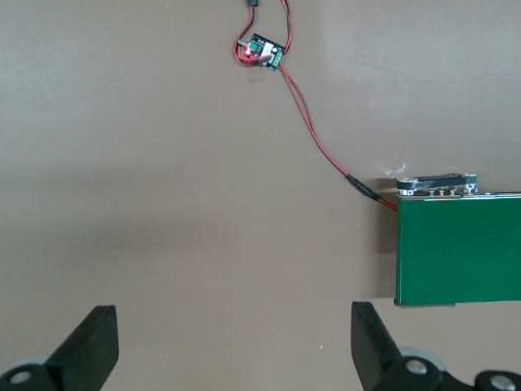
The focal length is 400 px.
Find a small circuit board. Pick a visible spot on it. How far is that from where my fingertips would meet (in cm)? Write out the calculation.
Where the fingertips would meet: at (236, 312), depth ≈ 16.4 cm
Small circuit board: at (259, 47), depth ≈ 55.5 cm
Forward = object depth - fingertip depth = 55.5 - 16.4 = 39.1 cm
Right of the fingertips ≈ 0.8 cm
Down from the fingertips ≈ -22.3 cm
Total distance = sqrt(forward^2 + right^2 + down^2) = sqrt(39.1^2 + 0.8^2 + (-22.3)^2) = 45.0 cm
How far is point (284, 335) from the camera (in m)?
0.625
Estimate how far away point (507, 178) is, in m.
0.599
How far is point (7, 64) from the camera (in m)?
0.558
